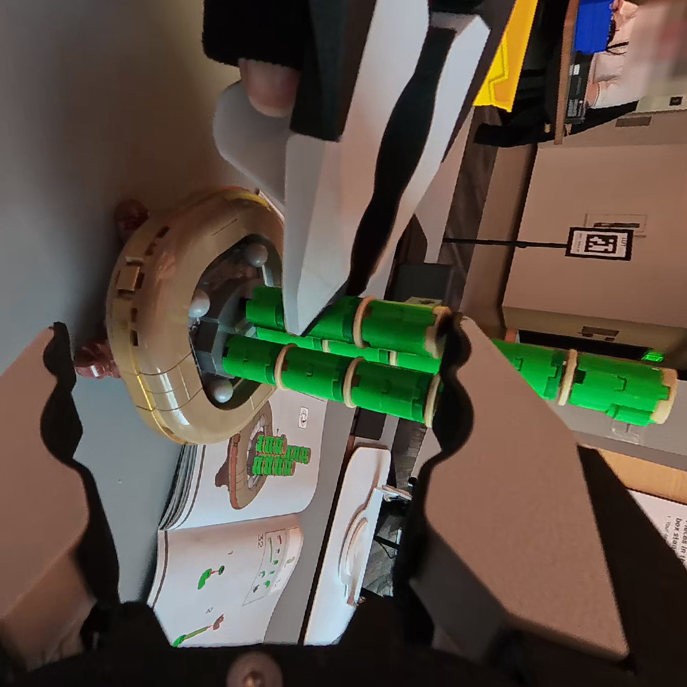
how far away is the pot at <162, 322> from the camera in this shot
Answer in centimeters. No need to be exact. 14
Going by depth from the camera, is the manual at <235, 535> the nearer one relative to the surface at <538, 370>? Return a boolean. false
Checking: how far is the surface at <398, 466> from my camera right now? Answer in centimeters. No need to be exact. 377
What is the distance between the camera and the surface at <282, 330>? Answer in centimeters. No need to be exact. 17
